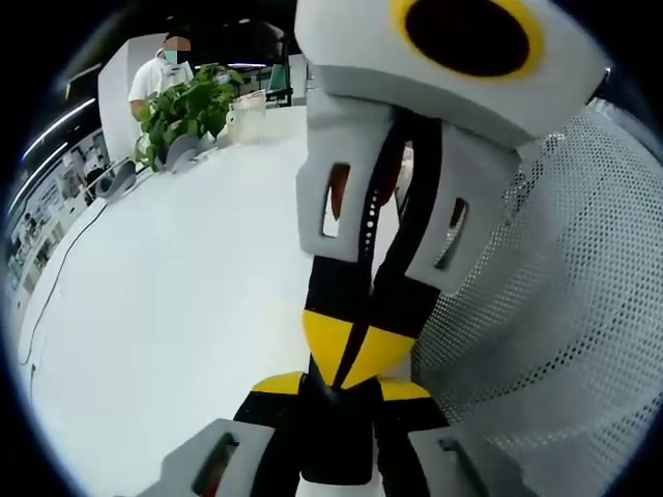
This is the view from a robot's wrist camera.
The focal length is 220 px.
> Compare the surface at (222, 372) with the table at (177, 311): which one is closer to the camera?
The surface at (222, 372).
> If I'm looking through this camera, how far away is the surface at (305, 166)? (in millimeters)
74 mm.
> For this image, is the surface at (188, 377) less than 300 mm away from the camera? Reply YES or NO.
YES.
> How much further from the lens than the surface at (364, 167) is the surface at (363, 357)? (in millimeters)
27 mm.
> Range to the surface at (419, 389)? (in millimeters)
84 mm.
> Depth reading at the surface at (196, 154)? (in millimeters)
408 mm.
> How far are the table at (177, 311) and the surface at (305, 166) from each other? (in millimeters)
173 mm.
